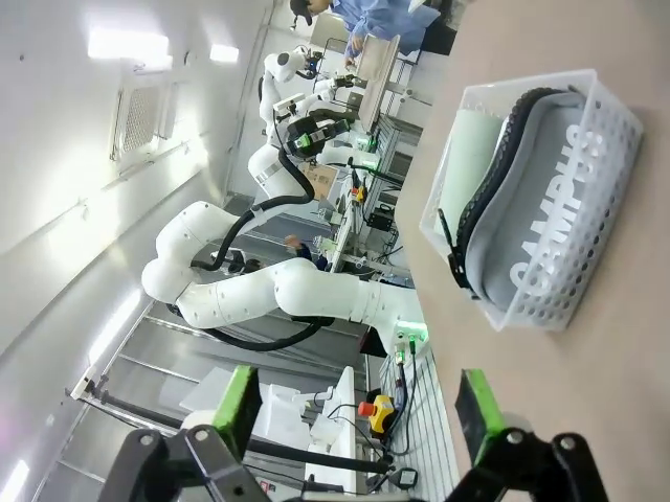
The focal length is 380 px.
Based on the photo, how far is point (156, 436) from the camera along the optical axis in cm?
9.0

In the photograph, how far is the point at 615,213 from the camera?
24.6 cm

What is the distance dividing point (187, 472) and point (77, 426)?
3181mm

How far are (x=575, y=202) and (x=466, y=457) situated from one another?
296 mm

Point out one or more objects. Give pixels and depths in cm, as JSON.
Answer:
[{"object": "basket", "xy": [592, 214], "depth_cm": 24.7}]

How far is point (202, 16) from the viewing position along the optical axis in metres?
2.86

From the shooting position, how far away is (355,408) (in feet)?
3.46

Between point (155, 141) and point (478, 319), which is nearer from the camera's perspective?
point (478, 319)

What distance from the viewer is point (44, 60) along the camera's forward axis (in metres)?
1.33

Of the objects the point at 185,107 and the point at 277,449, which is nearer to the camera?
the point at 277,449

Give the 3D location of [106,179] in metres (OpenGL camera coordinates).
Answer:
(-1.695, 0.606, -2.390)

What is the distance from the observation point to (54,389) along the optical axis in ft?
7.15

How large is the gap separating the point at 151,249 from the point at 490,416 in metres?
3.95

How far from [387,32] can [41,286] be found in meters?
2.57

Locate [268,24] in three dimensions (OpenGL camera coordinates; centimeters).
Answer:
(-96.0, 337.6, -459.3)

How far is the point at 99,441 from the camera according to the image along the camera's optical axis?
2.27 meters

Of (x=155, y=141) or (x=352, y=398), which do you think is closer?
(x=352, y=398)

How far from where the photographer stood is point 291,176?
921 millimetres
